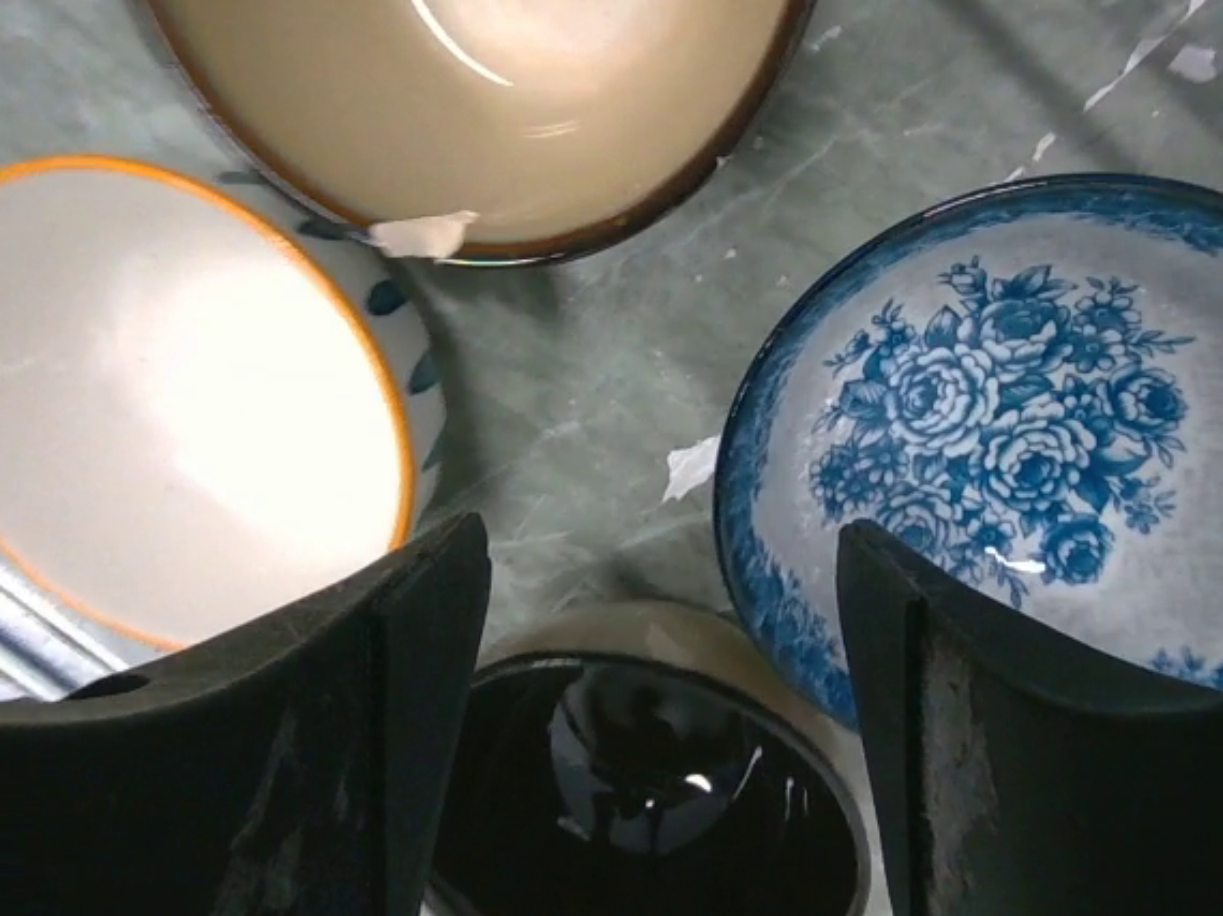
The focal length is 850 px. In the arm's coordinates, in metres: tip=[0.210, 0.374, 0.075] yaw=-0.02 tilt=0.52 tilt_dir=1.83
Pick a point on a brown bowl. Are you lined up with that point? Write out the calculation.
Brown bowl: at (541, 78)
Where the gripper would land: (722, 401)
Gap right in the picture ≈ -0.038 m
Gap up in the picture ≈ 0.073 m
Picture right, in the arm's axes = (cos(yaw), sin(yaw)) = (cos(-0.02), sin(-0.02)) = (1.000, -0.020)
Picture up, in the arm's axes = (-sin(yaw), cos(yaw)) = (0.020, 1.000)
Move = gap right * picture right + gap up * picture up = -0.038 * (1.000, -0.020) + 0.073 * (0.020, 1.000) = (-0.037, 0.074) m
Goal = tip + move = (0.210, 0.374) + (-0.037, 0.074) = (0.173, 0.448) m
Distance to move = sqrt((-0.037)^2 + 0.074^2) = 0.083 m
Lined up (within 0.02 m)? 0.083 >= 0.02, so no
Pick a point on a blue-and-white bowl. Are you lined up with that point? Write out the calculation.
Blue-and-white bowl: at (1086, 385)
Where the gripper would land: (722, 401)
Gap right in the picture ≈ 0.081 m
Gap up in the picture ≈ 0.013 m
Picture right, in the arm's axes = (cos(yaw), sin(yaw)) = (cos(-0.02), sin(-0.02)) = (1.000, -0.020)
Picture up, in the arm's axes = (-sin(yaw), cos(yaw)) = (0.020, 1.000)
Move = gap right * picture right + gap up * picture up = 0.081 * (1.000, -0.020) + 0.013 * (0.020, 1.000) = (0.081, 0.011) m
Goal = tip + move = (0.210, 0.374) + (0.081, 0.011) = (0.291, 0.385) m
Distance to move = sqrt(0.081^2 + 0.011^2) = 0.082 m
Lined up (within 0.02 m)? 0.082 >= 0.02, so no
